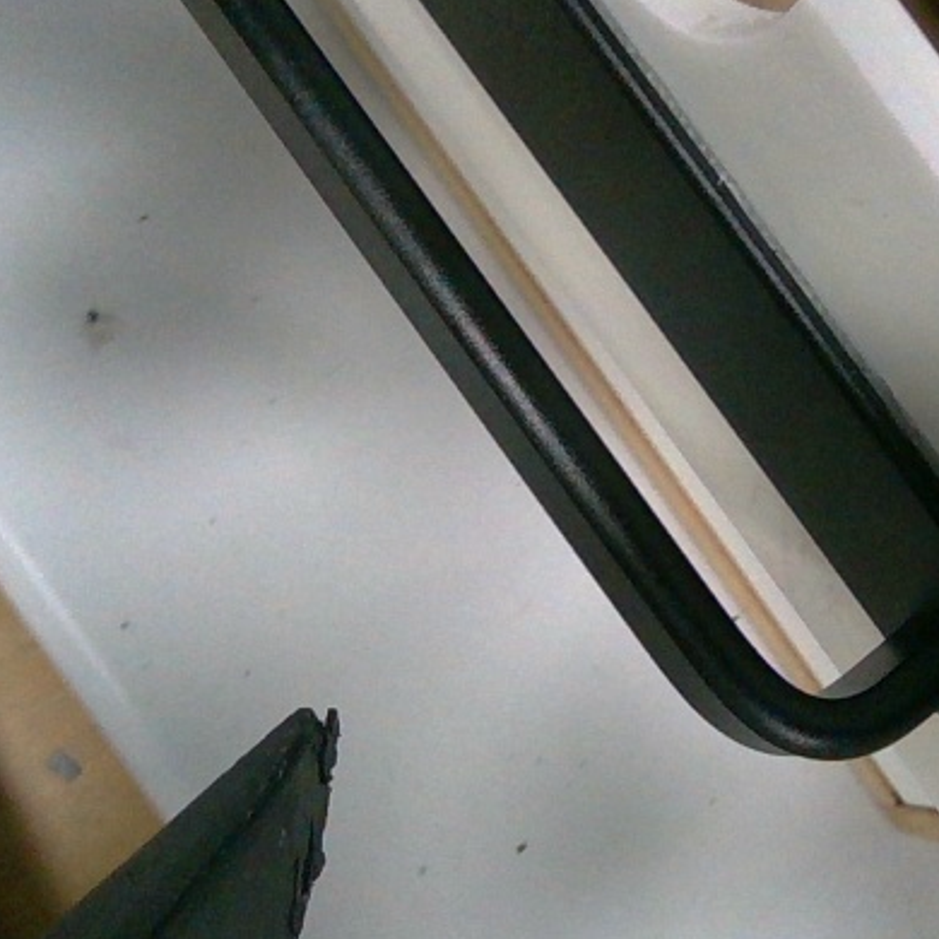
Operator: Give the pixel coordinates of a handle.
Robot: (485,391)
